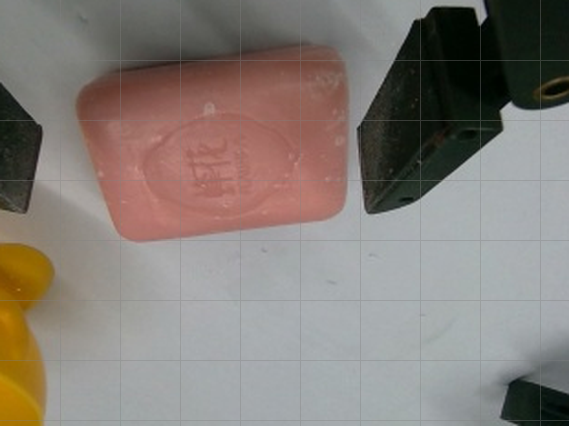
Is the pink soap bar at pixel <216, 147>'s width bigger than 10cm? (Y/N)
N

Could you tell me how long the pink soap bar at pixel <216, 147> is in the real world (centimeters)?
8cm

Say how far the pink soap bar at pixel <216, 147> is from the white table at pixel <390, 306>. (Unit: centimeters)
13cm

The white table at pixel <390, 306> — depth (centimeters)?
19cm

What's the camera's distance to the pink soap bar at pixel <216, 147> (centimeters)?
11cm

